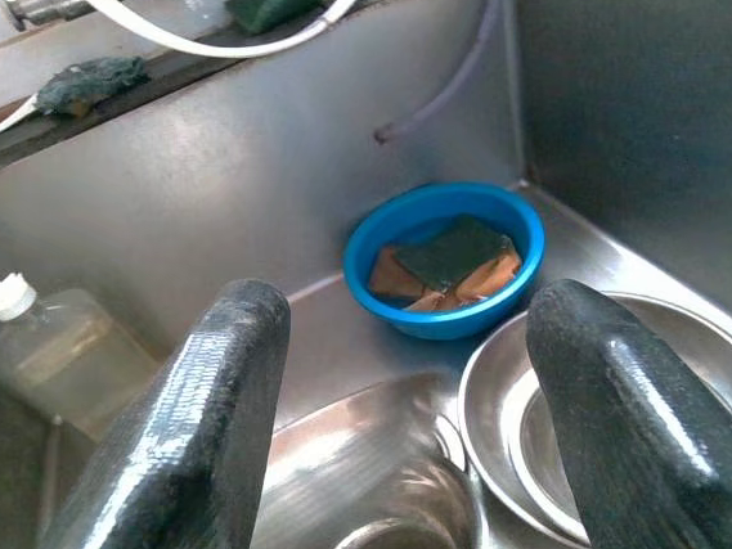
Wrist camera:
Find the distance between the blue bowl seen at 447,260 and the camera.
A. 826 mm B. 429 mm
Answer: B.
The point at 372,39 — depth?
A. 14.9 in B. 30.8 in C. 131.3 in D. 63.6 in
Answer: A.
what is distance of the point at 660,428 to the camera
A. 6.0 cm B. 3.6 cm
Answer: A.
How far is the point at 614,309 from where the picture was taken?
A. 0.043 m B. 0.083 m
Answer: B.
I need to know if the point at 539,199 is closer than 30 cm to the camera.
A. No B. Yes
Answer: A.
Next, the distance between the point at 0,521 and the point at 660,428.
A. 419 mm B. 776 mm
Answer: A.
